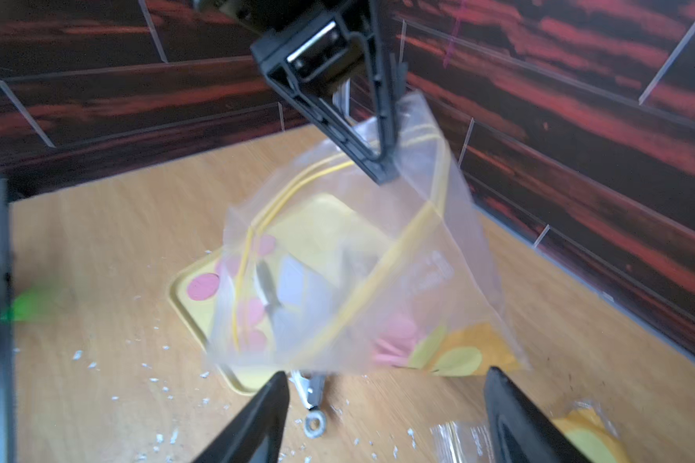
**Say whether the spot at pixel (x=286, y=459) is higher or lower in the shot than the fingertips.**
lower

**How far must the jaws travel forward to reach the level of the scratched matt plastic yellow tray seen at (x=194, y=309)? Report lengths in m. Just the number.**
0.217

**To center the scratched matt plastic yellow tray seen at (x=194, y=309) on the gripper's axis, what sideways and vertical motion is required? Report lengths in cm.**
26.1 left and 16.4 down

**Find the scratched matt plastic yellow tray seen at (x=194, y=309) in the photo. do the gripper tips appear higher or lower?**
lower

